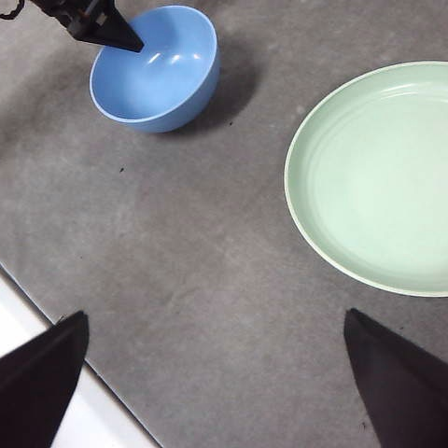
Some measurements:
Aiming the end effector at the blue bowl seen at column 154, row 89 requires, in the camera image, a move up.
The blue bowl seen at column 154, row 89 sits 45.8 centimetres from the camera.
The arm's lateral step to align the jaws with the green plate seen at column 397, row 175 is 14.6 centimetres to the right.
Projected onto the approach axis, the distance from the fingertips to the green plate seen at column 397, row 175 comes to 22.9 centimetres.
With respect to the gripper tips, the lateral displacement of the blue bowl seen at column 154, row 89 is 6.8 centimetres to the left.
